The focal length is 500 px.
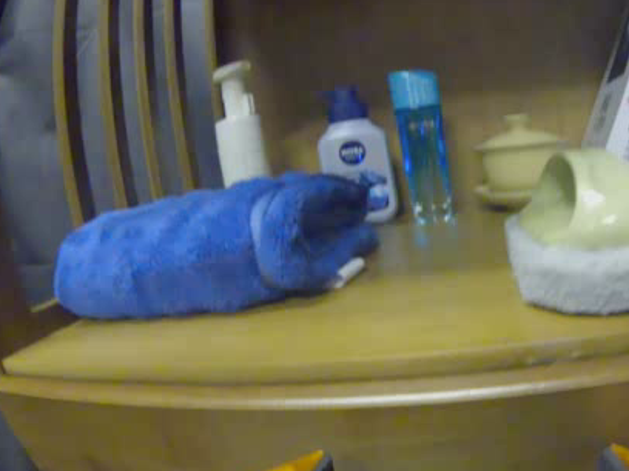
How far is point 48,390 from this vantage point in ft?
0.692

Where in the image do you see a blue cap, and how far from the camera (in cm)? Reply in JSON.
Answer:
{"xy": [346, 103], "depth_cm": 43.4}

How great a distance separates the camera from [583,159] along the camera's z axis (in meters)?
0.173

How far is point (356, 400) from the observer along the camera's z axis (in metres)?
0.149

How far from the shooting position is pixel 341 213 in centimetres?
30.8

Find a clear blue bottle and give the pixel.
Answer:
[420, 143]

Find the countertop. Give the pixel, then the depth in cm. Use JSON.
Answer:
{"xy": [427, 320], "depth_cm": 18.4}

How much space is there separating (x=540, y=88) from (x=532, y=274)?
0.355m

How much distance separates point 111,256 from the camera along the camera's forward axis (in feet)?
0.852

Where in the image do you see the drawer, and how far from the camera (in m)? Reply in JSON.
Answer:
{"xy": [458, 467], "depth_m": 0.141}

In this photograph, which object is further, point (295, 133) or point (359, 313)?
point (295, 133)

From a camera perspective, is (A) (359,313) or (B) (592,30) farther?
(B) (592,30)

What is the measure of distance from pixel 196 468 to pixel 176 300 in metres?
0.100

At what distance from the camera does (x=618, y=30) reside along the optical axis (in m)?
0.392

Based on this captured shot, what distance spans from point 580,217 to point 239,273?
0.151 m

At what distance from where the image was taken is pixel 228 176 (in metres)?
0.457

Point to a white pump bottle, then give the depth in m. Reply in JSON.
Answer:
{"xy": [238, 125], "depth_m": 0.445}

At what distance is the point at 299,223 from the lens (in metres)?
0.240

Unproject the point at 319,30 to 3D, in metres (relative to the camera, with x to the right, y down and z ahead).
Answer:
(-0.008, -0.246, 0.495)

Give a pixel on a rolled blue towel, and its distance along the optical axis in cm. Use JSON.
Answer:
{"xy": [211, 247], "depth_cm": 23.5}

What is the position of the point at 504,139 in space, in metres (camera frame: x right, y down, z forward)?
(0.146, -0.090, 0.373)

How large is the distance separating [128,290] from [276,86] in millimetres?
343

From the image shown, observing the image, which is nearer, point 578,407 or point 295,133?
point 578,407
